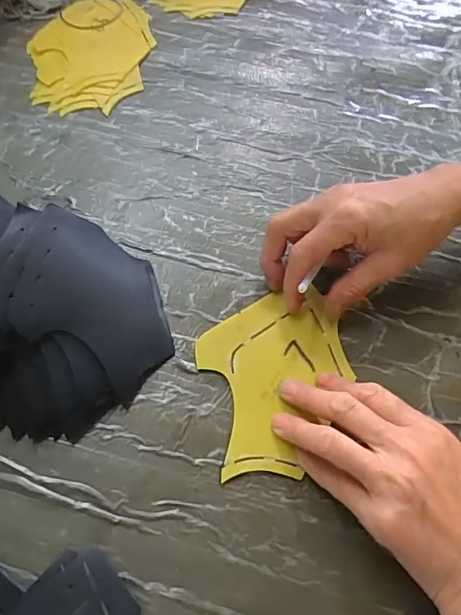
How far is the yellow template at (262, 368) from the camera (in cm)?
32.3
